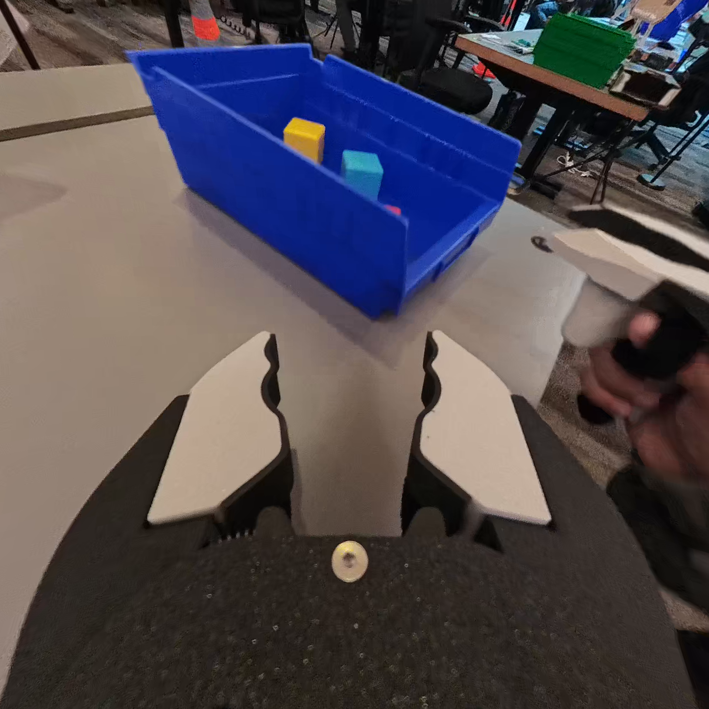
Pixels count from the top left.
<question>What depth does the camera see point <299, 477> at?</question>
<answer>Depth: 18.1 centimetres.</answer>
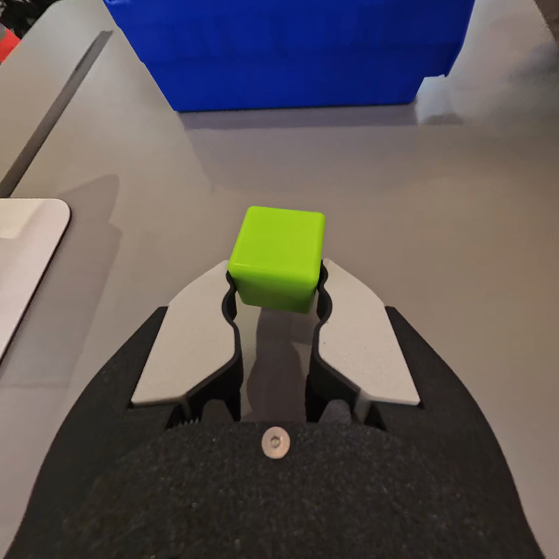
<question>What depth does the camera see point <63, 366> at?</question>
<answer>Depth: 18.1 centimetres.</answer>
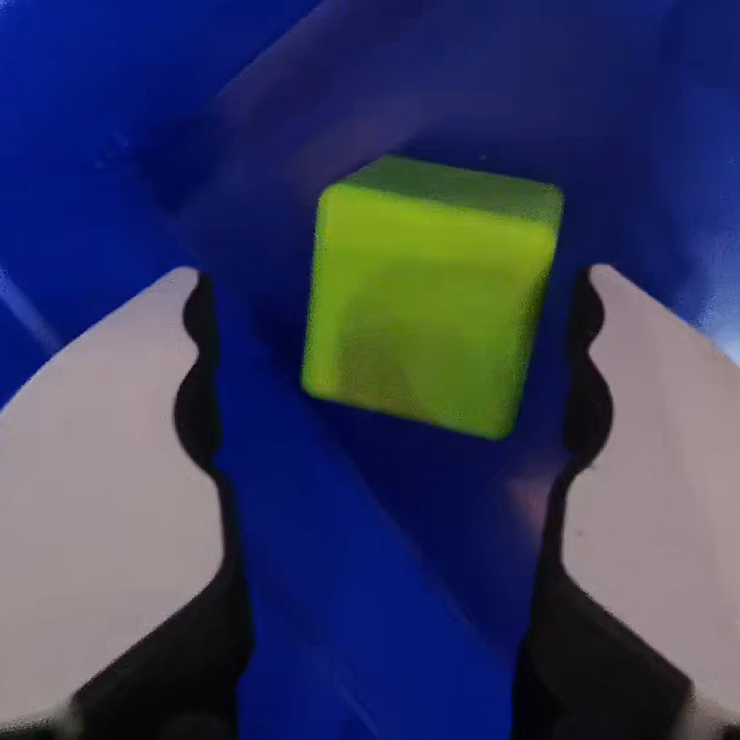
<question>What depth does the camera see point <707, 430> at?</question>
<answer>Depth: 8.8 centimetres.</answer>
